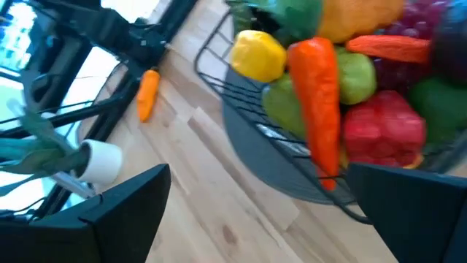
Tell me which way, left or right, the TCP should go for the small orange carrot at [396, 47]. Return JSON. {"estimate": "right"}
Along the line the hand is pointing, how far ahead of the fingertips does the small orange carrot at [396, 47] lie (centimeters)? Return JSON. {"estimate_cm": 12.2}
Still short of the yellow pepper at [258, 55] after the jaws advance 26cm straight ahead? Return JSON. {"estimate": false}
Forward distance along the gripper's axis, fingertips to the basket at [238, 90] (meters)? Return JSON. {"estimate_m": 0.326}
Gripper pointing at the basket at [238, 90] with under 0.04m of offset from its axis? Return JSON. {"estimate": true}
